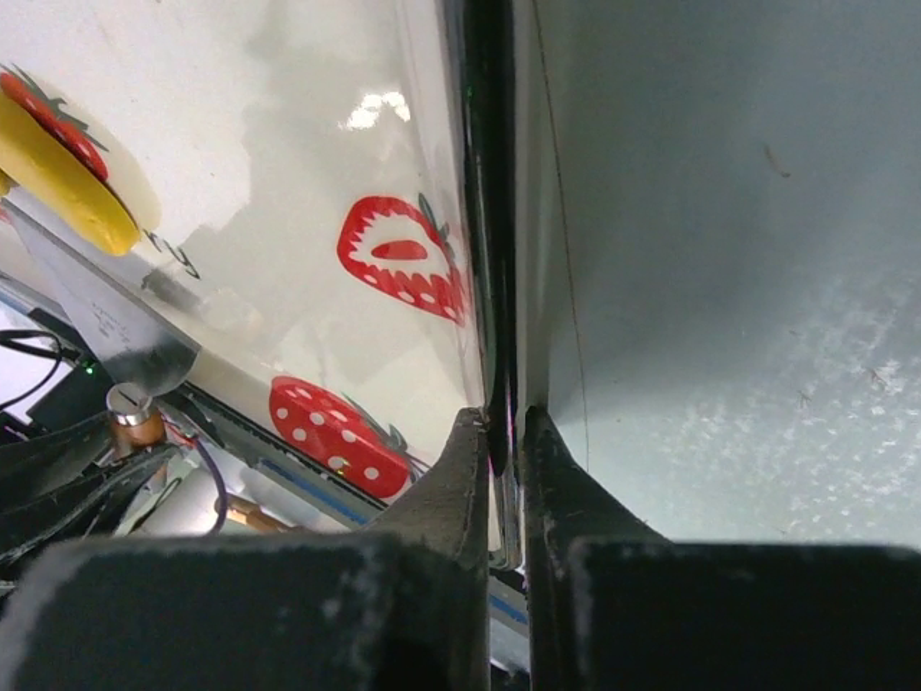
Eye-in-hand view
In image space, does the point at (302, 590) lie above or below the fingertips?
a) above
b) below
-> b) below
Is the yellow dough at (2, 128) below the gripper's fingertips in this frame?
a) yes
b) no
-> b) no
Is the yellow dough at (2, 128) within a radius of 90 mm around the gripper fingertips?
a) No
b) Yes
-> a) No
